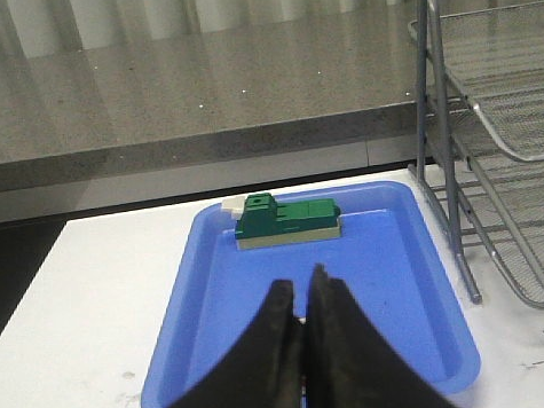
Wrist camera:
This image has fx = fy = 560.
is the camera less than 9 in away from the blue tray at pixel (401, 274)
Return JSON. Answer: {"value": false}
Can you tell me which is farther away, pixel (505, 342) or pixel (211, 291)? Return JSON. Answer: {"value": "pixel (211, 291)"}
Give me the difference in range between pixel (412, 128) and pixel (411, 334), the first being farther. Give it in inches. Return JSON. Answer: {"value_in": 9.8}
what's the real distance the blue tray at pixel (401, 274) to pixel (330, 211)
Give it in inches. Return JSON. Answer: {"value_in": 4.5}
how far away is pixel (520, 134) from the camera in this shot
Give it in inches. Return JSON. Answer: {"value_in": 17.4}
